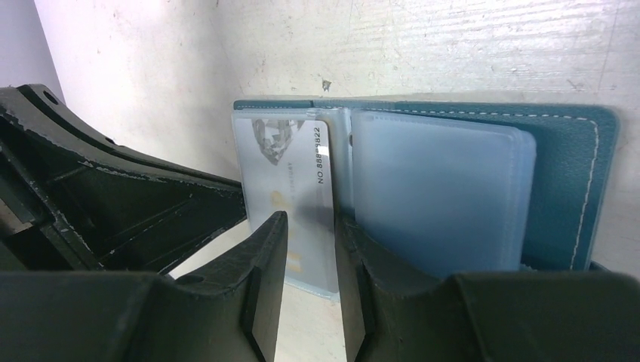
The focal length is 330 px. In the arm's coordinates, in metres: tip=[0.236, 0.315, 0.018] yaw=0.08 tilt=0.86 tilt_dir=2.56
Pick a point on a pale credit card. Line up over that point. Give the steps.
Pale credit card: pixel (281, 143)
Where the gripper would land: (315, 218)
Error right in the picture ≈ -0.019 m
Error up in the picture ≈ 0.033 m
Picture right, in the arm's axes = (cos(yaw), sin(yaw)) = (cos(0.08), sin(0.08)) = (0.997, 0.080)
Picture up, in the arm's axes = (-sin(yaw), cos(yaw)) = (-0.080, 0.997)
Move = error right × picture right + error up × picture up = -0.019 × (0.997, 0.080) + 0.033 × (-0.080, 0.997) = (-0.022, 0.031) m
Goal = tip + move = (0.236, 0.315) + (-0.022, 0.031) = (0.214, 0.346) m
Length of the move = √((-0.022)² + 0.031²) = 0.038 m
Lined up already (within 0.02 m)? 0.038 ≥ 0.02, so no
